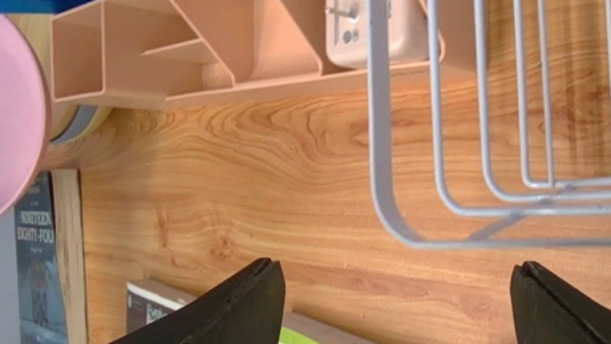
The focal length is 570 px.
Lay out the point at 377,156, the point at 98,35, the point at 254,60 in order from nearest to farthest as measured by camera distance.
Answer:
the point at 377,156 → the point at 254,60 → the point at 98,35

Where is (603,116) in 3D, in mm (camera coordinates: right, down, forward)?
(140, -27, 252)

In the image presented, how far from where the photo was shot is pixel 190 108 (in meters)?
0.49

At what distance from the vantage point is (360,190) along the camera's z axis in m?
0.36

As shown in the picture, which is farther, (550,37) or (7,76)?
(7,76)

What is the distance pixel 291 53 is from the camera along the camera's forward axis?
0.37m

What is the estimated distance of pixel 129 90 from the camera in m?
0.42

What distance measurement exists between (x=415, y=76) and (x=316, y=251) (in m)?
0.14

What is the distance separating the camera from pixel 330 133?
383mm

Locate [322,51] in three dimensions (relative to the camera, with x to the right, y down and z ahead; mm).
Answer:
(10, -67, 325)

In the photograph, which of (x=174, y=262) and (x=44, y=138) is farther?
(x=174, y=262)

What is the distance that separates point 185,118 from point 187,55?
92 millimetres

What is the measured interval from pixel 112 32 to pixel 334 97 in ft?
0.52

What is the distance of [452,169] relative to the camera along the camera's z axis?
0.31 m

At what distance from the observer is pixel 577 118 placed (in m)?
0.26

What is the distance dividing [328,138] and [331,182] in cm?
2.9

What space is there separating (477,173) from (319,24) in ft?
0.39

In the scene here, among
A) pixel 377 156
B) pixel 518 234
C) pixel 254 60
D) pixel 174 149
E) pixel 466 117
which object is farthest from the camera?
pixel 174 149

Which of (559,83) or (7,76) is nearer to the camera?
(559,83)

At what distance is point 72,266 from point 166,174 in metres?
0.20

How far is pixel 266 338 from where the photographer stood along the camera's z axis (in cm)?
13.5

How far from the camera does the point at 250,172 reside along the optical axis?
17.45 inches

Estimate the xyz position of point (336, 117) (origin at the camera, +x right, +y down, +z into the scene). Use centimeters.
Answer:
(2.2, -3.5, 37.9)
